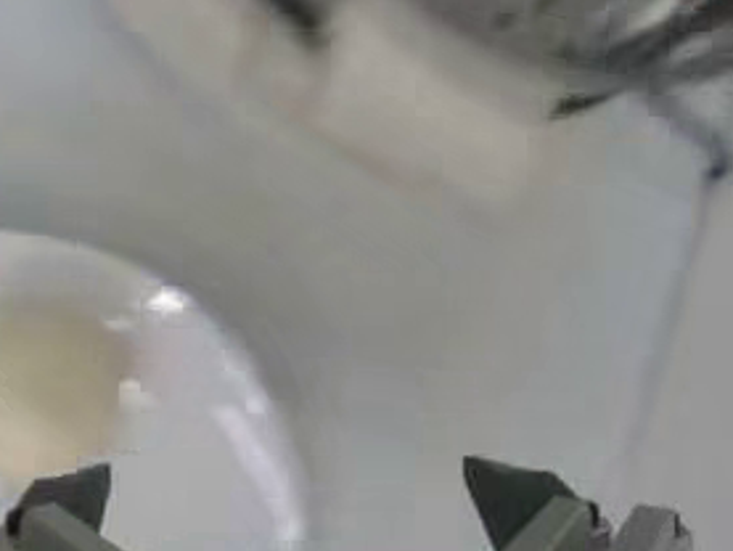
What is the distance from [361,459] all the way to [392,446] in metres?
0.02

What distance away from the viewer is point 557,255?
22.96 inches

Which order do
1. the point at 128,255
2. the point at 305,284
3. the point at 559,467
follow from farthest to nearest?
the point at 559,467 → the point at 305,284 → the point at 128,255

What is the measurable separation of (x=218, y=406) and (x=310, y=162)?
0.483 feet

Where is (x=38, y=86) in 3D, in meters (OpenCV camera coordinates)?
(-0.162, -0.094, 0.414)

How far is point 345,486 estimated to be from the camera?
0.50 meters

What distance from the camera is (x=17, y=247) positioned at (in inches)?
15.46

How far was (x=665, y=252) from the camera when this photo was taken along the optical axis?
24.69 inches

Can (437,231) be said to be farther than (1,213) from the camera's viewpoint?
Yes

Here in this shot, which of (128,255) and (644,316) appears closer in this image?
(128,255)

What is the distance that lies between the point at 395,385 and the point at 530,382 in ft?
0.33

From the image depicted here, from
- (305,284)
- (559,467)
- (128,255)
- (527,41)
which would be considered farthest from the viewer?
(559,467)

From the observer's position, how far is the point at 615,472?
58.6 centimetres

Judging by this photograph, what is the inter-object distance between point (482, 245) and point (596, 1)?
189 millimetres

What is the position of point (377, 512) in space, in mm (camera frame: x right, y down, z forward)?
(5, 139, 516)

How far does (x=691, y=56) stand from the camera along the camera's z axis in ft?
1.21

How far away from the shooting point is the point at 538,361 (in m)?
0.57

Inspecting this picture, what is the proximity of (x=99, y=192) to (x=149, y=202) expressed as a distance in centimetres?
2.7

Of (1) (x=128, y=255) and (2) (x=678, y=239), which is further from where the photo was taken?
(2) (x=678, y=239)

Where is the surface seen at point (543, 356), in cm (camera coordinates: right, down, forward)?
(11.1, 5.2, 57.7)

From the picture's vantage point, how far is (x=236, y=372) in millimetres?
454

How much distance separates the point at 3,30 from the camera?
1.329 ft

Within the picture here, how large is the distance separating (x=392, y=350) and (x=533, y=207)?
0.14 metres
